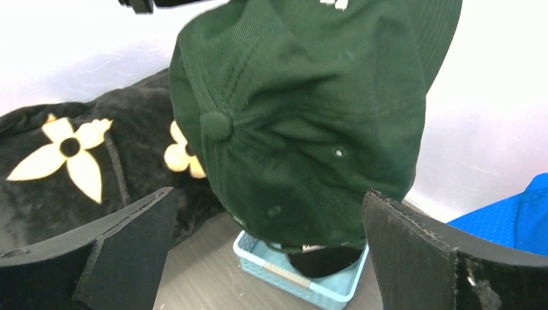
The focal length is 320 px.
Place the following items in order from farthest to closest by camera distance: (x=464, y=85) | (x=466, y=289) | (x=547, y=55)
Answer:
(x=464, y=85), (x=547, y=55), (x=466, y=289)

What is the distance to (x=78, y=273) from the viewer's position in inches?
2.94

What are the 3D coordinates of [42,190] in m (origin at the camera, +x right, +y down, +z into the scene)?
(-0.332, 0.051, 0.455)

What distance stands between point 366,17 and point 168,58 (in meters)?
0.586

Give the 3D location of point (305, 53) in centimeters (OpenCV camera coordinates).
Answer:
(1.4, -4.6, 14.5)

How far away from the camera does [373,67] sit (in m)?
0.155

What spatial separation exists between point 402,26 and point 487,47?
0.427m

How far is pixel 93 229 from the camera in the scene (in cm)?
9.4

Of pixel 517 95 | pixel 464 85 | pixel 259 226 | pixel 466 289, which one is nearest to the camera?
pixel 466 289

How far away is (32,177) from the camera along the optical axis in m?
0.454

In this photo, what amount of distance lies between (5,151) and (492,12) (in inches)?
29.16

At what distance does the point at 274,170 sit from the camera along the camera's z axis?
162mm

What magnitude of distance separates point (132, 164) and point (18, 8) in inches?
10.98

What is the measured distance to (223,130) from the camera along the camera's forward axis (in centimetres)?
14.8

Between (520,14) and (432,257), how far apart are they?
1.723 ft

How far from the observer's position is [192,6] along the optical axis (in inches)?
25.46

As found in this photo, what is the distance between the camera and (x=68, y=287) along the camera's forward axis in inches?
2.80

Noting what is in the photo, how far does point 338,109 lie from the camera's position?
0.147 m

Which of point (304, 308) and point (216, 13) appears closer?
point (216, 13)

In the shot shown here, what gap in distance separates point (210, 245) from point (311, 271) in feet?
0.684

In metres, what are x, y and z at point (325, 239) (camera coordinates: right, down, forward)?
(0.032, 0.052, 0.195)

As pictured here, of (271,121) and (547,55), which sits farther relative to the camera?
(547,55)
